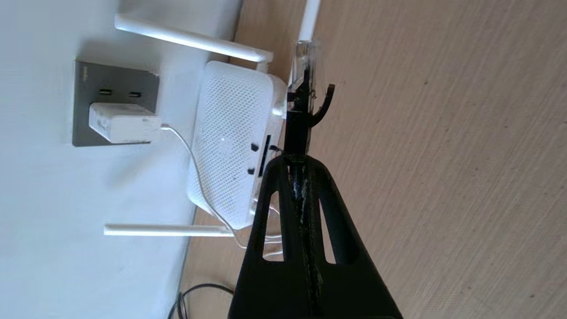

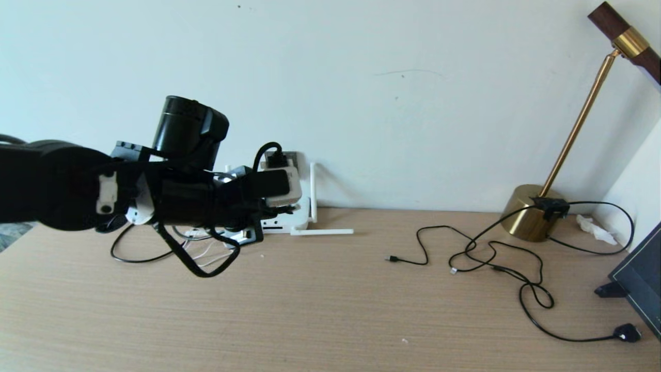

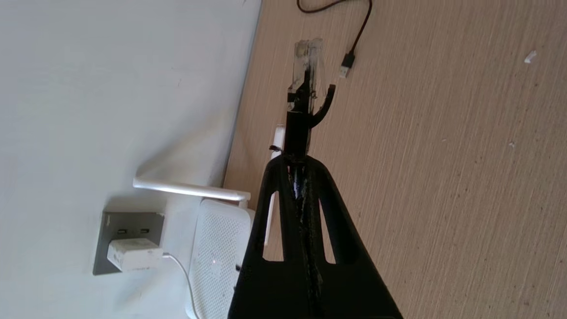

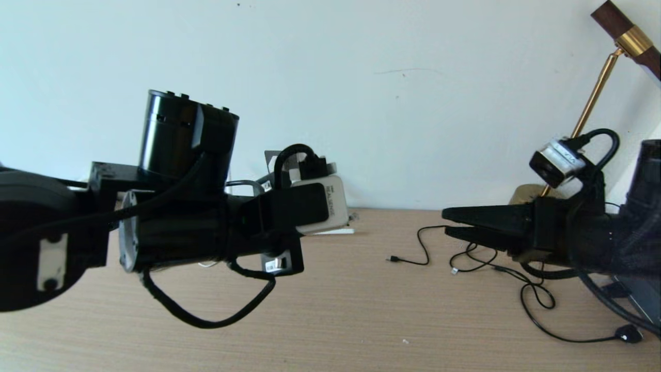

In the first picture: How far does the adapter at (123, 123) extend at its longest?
71 millimetres

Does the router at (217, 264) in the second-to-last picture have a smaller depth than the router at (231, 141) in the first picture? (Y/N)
N

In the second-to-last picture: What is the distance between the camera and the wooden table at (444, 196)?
323 millimetres

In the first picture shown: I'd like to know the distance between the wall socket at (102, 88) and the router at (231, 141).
150 millimetres

